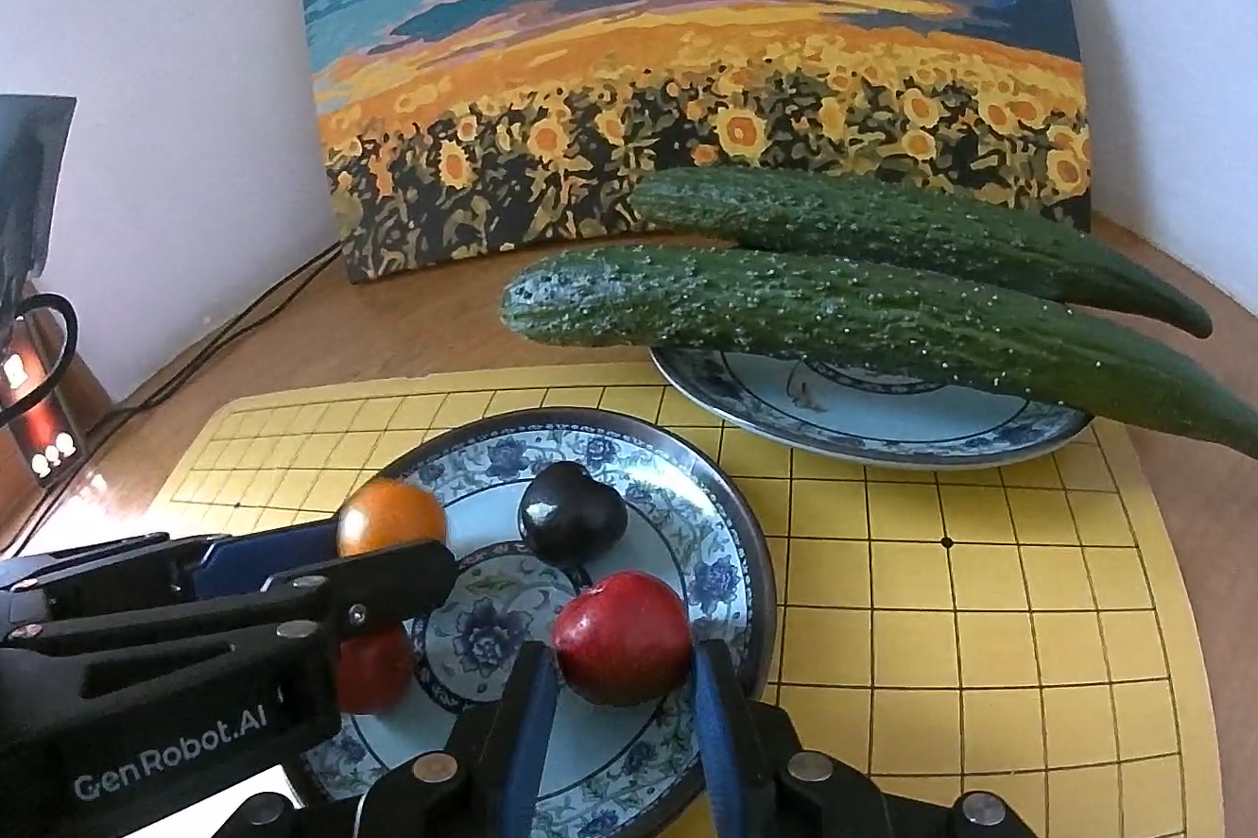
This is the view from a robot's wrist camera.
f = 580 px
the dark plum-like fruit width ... 2.8 cm
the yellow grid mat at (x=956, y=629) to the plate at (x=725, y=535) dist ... 6.9 cm
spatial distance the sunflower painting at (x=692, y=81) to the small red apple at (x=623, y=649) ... 30.0 cm
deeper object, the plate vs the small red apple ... The plate
